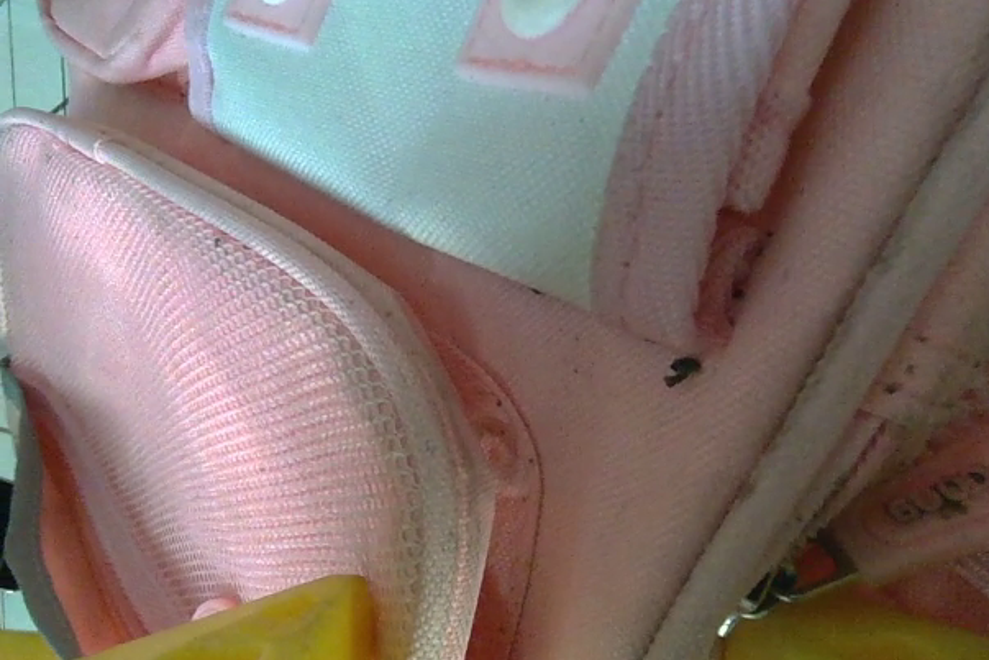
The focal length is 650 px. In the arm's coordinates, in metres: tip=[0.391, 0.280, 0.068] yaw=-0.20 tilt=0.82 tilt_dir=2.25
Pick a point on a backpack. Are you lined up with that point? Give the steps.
Backpack: at (542, 462)
Going straight down, the gripper lands at: (538, 607)
Error right in the image ~ 0.005 m
Error up in the image ~ 0.021 m
Image right, in the arm's axes = (cos(yaw), sin(yaw)) = (cos(-0.20), sin(-0.20)) = (0.980, -0.199)
Image up, in the arm's axes = (-sin(yaw), cos(yaw)) = (0.199, 0.980)
Move = error right * image right + error up * image up = 0.005 * (0.980, -0.199) + 0.021 * (0.199, 0.980) = (0.009, 0.020) m
Target = tip + move = (0.391, 0.280) + (0.009, 0.020) = (0.400, 0.300) m
Distance to move = sqrt(0.009**2 + 0.020**2) = 0.022 m
Lined up (within 0.02 m)? 0.022 >= 0.02, so no
